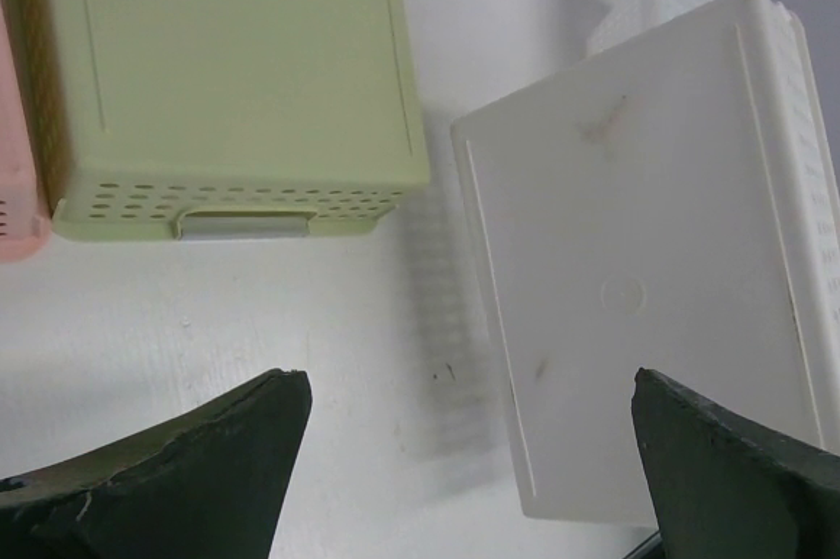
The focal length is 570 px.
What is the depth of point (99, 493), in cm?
6.9
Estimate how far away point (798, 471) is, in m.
0.078
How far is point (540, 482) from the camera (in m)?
0.348
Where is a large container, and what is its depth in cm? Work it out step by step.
Pixel: (226, 96)
Edge pixels: (35, 98), (415, 89)
Apparent span = sqrt((415 - 35)^2 + (98 - 89)^2) = 380 px
Physical span ≈ 19.9 cm
Depth = focal length * physical span / apparent span = 570 * 19.9 / 380 = 29.9 cm
